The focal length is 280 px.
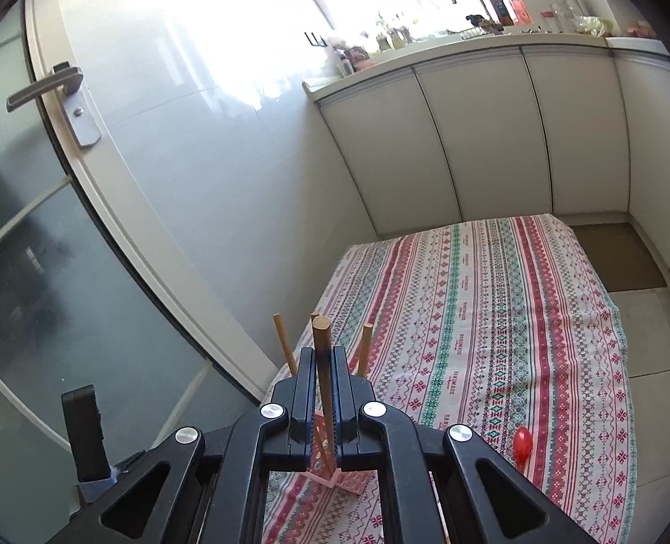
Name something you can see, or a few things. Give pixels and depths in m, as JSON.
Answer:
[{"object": "red spoon", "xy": [523, 445], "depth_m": 0.220}]

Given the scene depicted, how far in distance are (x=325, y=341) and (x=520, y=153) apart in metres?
1.036

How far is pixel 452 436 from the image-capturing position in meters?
0.062

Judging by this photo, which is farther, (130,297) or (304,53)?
(304,53)

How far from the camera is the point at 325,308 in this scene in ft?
1.990

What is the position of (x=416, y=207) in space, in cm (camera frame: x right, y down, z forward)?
(33.9, -26.9, 110.3)

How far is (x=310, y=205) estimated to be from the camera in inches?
34.37

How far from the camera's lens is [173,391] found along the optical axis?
34.7 centimetres

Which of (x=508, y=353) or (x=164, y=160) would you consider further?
(x=164, y=160)

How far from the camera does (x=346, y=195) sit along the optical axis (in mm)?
1072

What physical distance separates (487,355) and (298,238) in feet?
1.988

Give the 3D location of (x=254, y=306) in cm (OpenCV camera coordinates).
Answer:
(-19.5, 8.2, 64.6)

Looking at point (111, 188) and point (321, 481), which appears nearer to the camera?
point (321, 481)

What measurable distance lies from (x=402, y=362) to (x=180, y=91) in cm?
74.8

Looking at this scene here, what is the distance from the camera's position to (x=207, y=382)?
1.307 ft

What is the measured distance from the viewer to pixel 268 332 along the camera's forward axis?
2.223ft

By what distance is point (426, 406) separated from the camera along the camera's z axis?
33.5cm

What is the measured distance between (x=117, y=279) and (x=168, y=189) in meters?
0.251
